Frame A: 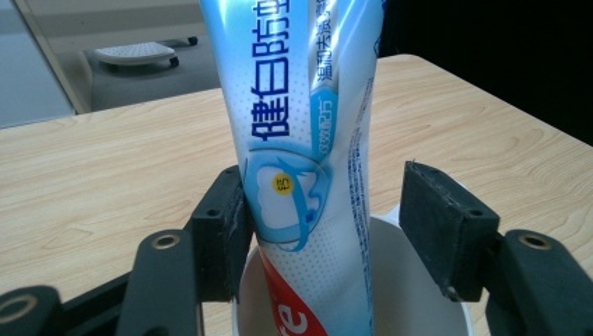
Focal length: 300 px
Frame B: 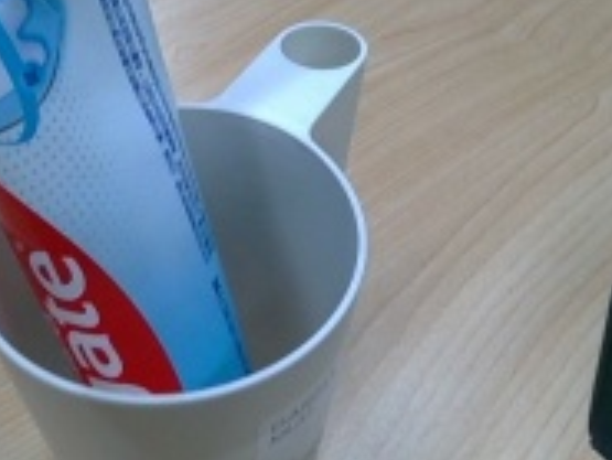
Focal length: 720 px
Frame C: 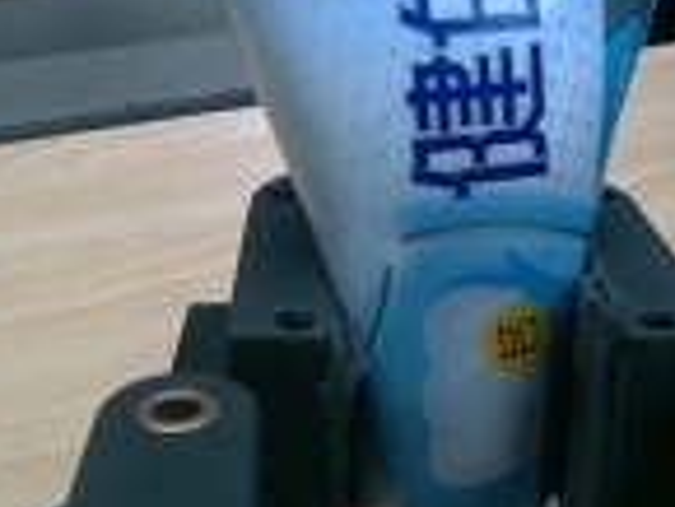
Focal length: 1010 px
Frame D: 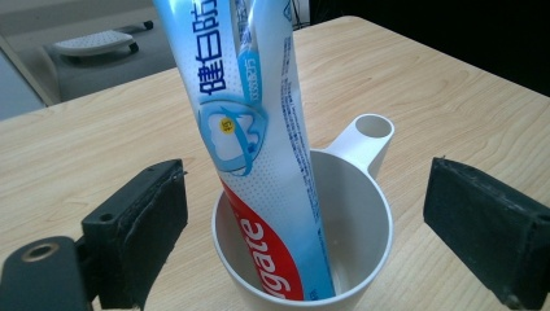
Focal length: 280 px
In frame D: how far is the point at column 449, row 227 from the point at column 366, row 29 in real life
47.0 centimetres.
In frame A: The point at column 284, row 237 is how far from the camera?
7.4 centimetres.
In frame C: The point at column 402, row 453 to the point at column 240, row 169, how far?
40.3 centimetres.
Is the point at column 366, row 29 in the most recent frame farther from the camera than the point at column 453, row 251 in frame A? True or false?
True.
